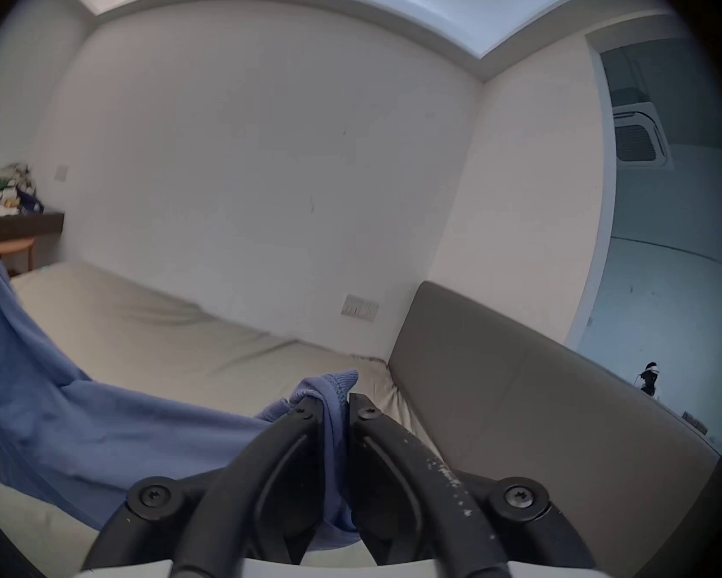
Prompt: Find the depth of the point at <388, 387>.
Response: 1.071 meters

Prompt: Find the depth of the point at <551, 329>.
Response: 0.548 meters

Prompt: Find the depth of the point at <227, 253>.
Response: 1.037 meters

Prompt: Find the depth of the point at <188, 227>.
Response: 0.962 meters

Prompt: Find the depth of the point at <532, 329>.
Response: 0.577 meters

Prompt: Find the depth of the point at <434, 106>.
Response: 1.064 meters

